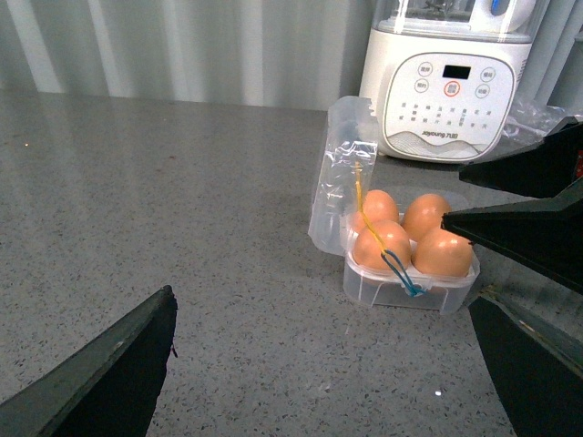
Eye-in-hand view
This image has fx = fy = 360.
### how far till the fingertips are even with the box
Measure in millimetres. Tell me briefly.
Approximately 127 mm.

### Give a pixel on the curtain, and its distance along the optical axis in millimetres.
I can't see the curtain here.

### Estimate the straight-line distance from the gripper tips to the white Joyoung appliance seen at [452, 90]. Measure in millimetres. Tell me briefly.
The gap is 449 mm.

